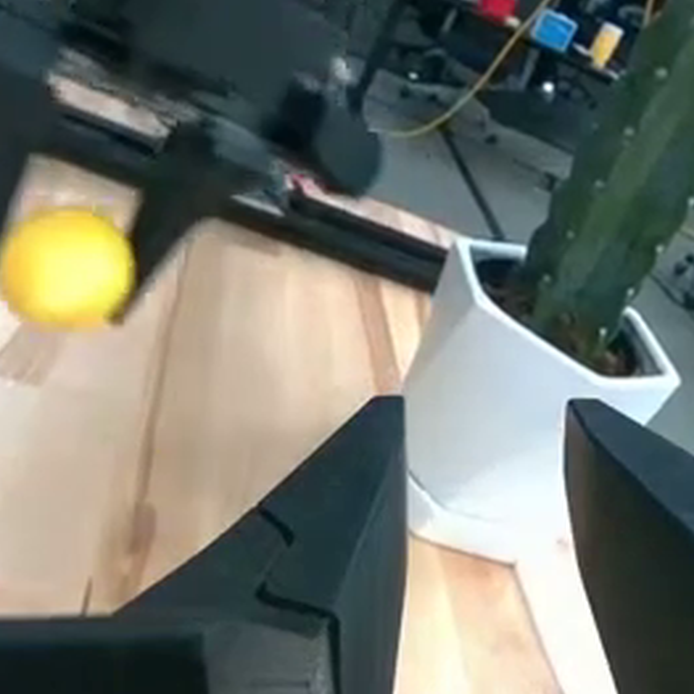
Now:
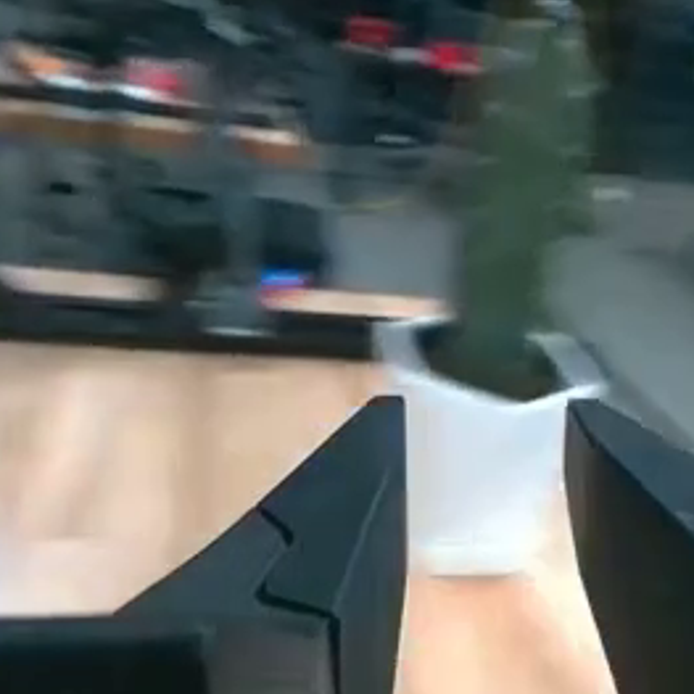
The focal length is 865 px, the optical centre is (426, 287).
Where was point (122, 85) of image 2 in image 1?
out of view
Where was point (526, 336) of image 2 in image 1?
[625, 296]
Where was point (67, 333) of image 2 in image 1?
[63, 147]
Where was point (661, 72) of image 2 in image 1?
out of view
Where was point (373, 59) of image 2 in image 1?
out of view
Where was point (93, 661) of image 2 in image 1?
on the gripper
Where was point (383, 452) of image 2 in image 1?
on the gripper
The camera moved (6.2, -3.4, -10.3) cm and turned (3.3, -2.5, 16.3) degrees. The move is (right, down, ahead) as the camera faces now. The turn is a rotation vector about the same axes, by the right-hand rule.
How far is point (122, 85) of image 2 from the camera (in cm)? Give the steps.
Same point in image 1: out of view, so can't triangulate
Estimated depth ~ 184.6 cm
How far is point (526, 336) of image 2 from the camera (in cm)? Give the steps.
Same point in image 1: (625, 296)
Lens distortion: small
Corrected for the turn = (625, 296) rotated by (-3.3, 2.5, -16.3) degrees = (666, 283)
Parallax in x = 666 - 526 = 140 px
Pixels from centre = 666 - 426 = 240 px
Depth = (focal length * move right - pixels from centre * move ahead) / parallax = (865 * 6.2 - 240 * (-10.3)) / 140 = (5363 - (-2472)) / 140 = 7835 / 140 = 56.0 cm
